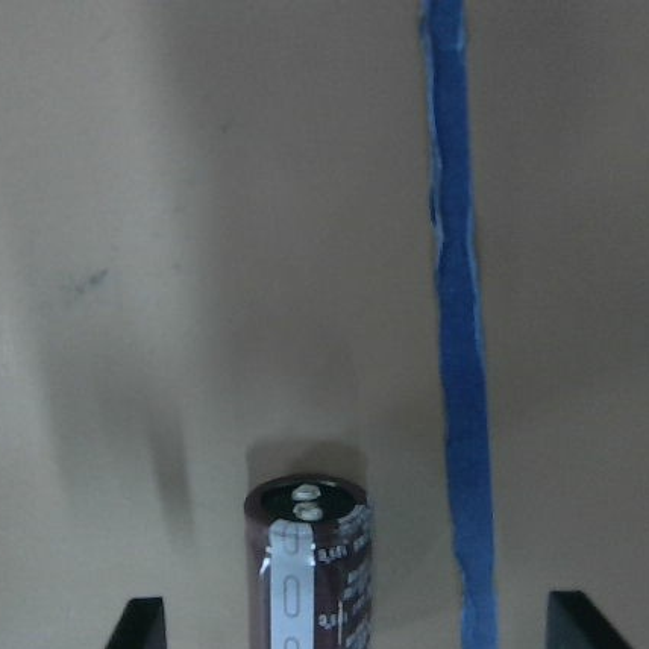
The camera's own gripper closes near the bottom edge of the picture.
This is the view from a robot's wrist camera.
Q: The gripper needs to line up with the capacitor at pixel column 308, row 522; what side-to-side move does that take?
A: left 10 millimetres
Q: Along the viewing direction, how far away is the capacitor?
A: 155 millimetres
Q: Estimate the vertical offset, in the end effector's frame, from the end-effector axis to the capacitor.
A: up 24 millimetres
